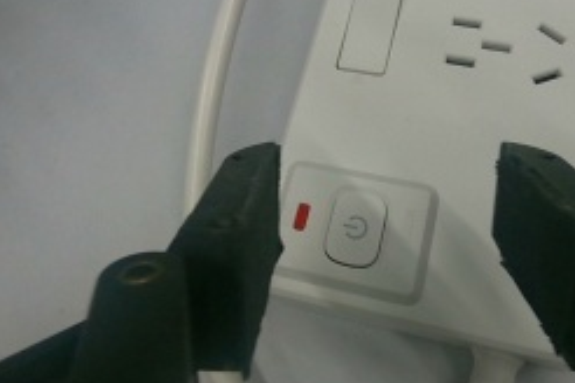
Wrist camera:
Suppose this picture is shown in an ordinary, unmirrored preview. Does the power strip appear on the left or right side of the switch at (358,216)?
right
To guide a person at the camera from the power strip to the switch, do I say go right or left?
left
